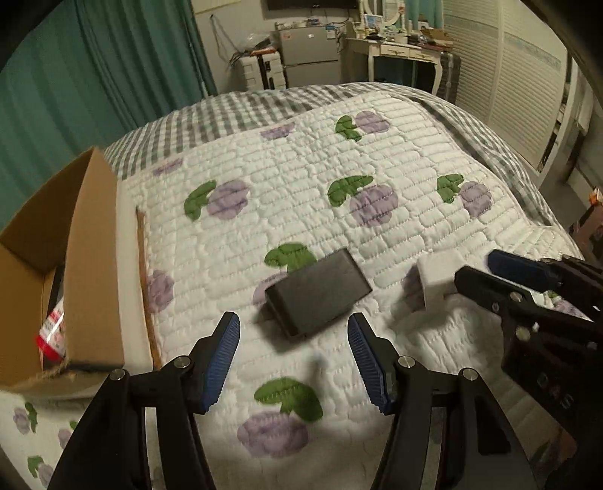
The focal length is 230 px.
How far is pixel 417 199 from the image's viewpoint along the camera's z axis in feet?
0.62

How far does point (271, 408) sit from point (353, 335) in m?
0.08

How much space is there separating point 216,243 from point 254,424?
15.5 centimetres

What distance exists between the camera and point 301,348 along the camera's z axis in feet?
0.52

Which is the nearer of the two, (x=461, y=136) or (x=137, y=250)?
(x=137, y=250)

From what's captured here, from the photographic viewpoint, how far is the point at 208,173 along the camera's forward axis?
0.764 feet

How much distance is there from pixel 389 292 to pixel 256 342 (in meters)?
0.11

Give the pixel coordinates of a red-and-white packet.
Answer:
(51, 336)

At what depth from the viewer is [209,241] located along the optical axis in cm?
20.4

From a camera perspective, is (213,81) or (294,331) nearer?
(294,331)

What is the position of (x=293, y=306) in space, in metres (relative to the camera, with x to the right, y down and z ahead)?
(0.001, 0.030, 0.143)

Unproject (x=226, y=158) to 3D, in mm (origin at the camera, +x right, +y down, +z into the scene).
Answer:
(-74, -113, 239)

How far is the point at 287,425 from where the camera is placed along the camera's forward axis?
0.13 metres

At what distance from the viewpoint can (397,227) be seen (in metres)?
0.18

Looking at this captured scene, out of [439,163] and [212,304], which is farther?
[439,163]

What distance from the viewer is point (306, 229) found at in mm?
200

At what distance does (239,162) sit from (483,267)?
264 mm

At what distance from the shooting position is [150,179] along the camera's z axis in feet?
0.77
